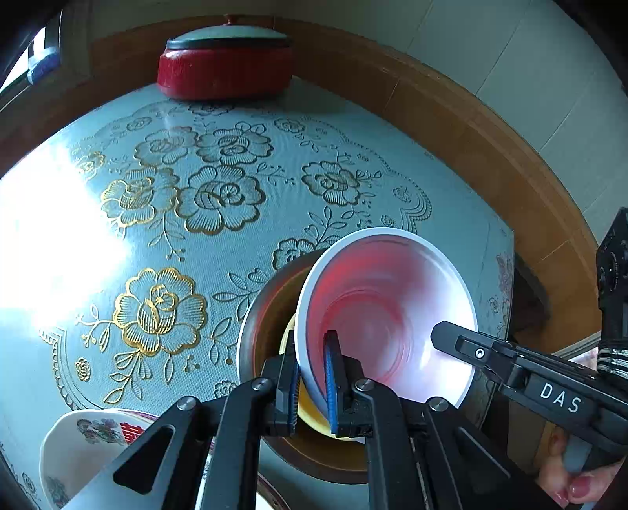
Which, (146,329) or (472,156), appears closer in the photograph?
(146,329)

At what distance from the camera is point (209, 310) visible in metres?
0.20

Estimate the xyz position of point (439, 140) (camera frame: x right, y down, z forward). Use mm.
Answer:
(637, -664, 960)

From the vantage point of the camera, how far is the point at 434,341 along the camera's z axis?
0.14m

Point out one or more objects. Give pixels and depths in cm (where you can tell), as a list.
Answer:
- white patterned bowl (86, 439)
- floral tablecloth (220, 196): 26.2 cm
- grey lid (225, 34)
- brown bowl (267, 314): 15.4 cm
- yellow bowl (310, 416): 13.3 cm

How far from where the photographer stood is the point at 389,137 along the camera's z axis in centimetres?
46.1

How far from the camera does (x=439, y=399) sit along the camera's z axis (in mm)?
68

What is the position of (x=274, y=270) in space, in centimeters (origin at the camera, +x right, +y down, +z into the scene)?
(-3.8, -0.2, 23.4)

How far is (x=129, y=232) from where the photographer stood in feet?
0.68

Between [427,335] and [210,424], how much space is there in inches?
5.73

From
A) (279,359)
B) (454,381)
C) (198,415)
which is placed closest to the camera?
(198,415)

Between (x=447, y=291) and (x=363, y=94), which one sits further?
(x=363, y=94)

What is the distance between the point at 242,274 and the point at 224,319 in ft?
0.15

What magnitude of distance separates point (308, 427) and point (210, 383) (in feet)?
0.29

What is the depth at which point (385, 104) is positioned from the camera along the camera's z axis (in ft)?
3.29

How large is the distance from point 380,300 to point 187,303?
0.16 metres

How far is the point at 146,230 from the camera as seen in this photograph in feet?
0.71

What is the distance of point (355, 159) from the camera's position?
368mm
